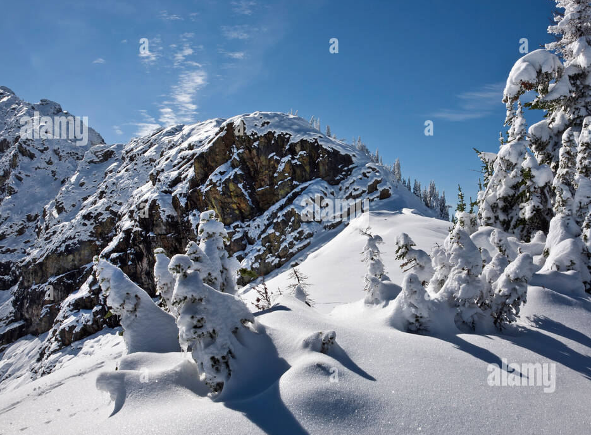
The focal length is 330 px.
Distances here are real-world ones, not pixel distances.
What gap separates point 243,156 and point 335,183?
59.2ft

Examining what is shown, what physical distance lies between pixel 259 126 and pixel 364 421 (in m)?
64.9

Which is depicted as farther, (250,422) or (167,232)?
(167,232)

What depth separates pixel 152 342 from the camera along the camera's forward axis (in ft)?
24.4

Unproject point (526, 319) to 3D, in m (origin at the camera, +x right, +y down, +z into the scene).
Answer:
(5.87, 2.59, 7.65)

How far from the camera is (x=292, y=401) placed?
4.96 meters

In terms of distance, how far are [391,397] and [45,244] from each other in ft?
308

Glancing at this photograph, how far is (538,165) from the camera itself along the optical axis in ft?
35.1

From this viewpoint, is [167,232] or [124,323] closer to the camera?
[124,323]

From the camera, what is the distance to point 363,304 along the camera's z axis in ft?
31.6

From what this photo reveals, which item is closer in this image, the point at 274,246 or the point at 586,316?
the point at 586,316

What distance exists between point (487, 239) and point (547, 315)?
3440mm

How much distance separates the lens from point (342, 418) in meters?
4.63

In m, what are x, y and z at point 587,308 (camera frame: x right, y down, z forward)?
(7.49, 2.31, 7.55)

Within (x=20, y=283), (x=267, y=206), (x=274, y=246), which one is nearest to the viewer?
(x=274, y=246)

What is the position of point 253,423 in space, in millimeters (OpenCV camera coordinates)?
(-586, 2980, 4699)

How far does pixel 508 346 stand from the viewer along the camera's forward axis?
647cm

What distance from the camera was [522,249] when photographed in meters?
9.99

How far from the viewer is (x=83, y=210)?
7969 cm

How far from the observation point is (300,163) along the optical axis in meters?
60.5

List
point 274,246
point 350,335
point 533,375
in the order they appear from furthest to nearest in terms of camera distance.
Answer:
1. point 274,246
2. point 350,335
3. point 533,375

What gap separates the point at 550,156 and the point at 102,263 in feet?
47.1

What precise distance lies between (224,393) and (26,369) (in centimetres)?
6821
